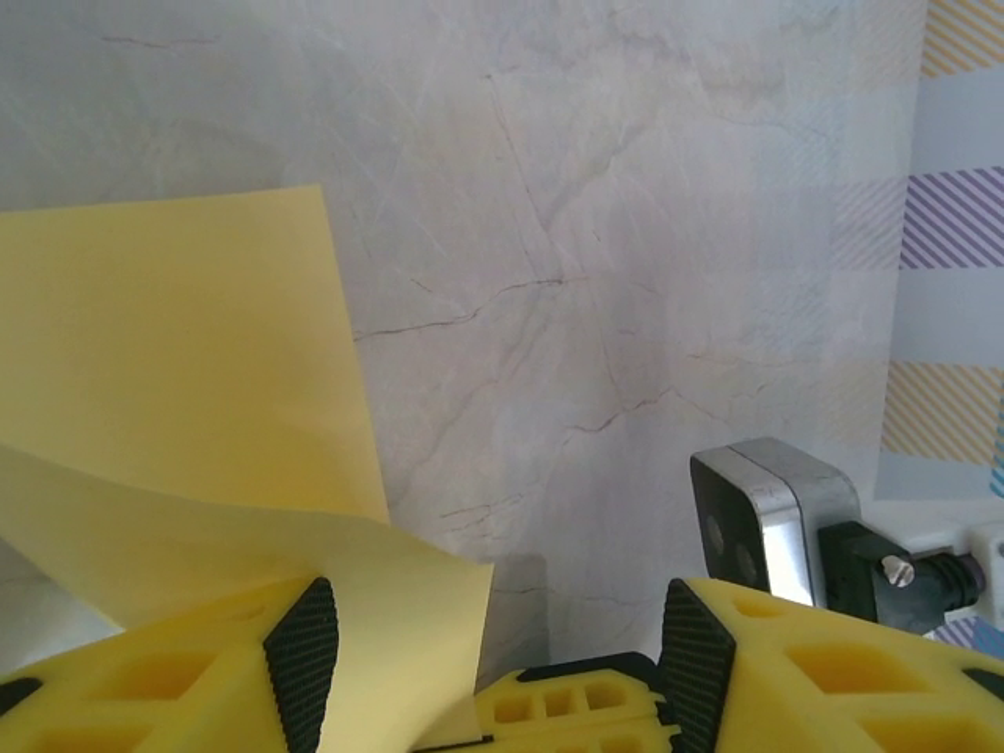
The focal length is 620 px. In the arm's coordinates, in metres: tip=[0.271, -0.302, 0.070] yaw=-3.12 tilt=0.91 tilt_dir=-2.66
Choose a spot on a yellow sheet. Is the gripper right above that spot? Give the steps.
Yellow sheet: at (179, 369)
Spot straight below the gripper: (307, 535)
Offset right in the image ~ -0.024 m
Offset up in the image ~ 0.036 m
Image right, in the arm's axes = (cos(yaw), sin(yaw)) = (cos(-3.12), sin(-3.12)) = (-1.000, -0.022)
Image up, in the arm's axes = (-sin(yaw), cos(yaw)) = (0.022, -1.000)
Move = offset right * image right + offset up * image up = -0.024 * (-1.000, -0.022) + 0.036 * (0.022, -1.000) = (0.025, -0.035) m
Goal = tip + move = (0.271, -0.302) + (0.025, -0.035) = (0.296, -0.337) m
Length of the move = sqrt(0.025**2 + (-0.035)**2) = 0.043 m
Lined up (within 0.02 m)? 0.043 >= 0.02, so no
